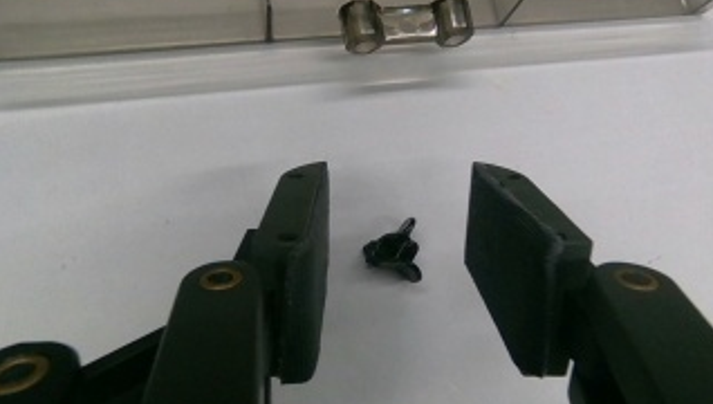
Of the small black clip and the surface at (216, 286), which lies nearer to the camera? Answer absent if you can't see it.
That's the surface at (216, 286).
